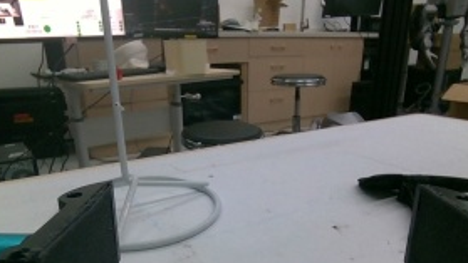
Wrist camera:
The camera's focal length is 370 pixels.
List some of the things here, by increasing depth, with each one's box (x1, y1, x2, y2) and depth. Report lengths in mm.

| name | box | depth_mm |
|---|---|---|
| round stool | [181, 121, 263, 149] | 1330 |
| cardboard box | [164, 39, 210, 75] | 1563 |
| round stool | [272, 74, 325, 132] | 2019 |

